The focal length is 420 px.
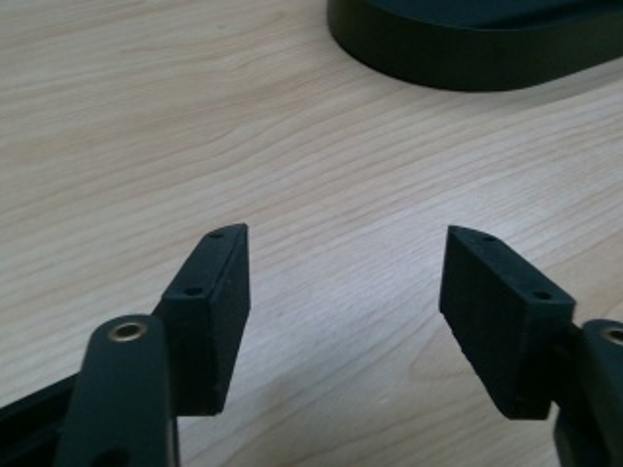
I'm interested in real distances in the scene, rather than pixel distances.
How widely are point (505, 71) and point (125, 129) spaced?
182 millimetres

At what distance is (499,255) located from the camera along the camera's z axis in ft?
0.28

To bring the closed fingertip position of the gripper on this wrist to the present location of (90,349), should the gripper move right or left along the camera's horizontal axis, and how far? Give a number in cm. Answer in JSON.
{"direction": "left", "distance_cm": 4.2}

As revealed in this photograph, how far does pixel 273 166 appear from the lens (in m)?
0.18

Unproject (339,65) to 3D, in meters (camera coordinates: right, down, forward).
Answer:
(0.015, -0.090, 0.226)

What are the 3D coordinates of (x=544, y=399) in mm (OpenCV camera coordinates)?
(41, 29, 74)

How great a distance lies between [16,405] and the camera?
6.2 centimetres

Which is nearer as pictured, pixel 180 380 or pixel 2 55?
pixel 180 380

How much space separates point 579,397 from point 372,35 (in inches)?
7.49

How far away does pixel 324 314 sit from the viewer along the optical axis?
0.454ft

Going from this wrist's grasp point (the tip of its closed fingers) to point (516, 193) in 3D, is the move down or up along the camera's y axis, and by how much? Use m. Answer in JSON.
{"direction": "up", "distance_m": 0.023}

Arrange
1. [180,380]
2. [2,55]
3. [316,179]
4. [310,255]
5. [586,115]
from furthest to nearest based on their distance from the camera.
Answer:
[2,55] > [586,115] > [316,179] > [310,255] > [180,380]

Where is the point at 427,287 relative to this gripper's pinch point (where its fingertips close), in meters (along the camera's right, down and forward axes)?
(0.031, 0.011, 0.030)

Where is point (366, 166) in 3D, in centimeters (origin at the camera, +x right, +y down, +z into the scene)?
(2.3, -2.8, 17.9)

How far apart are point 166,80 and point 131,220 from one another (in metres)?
0.09

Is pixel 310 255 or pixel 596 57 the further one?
pixel 596 57

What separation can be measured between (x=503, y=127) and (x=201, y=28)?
18.1 cm

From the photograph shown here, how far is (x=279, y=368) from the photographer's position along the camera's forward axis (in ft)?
0.42

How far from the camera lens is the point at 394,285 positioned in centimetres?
14.5

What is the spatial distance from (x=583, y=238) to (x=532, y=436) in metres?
0.08

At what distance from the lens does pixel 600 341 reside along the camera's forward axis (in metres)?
0.06

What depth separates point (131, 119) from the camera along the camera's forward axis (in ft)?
0.66

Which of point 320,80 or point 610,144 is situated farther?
point 320,80

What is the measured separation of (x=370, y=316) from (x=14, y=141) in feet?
0.60

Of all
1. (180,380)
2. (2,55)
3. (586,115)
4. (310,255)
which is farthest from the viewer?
(2,55)

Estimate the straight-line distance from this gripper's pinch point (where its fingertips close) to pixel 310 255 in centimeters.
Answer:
4.0

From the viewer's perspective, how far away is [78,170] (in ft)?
0.59
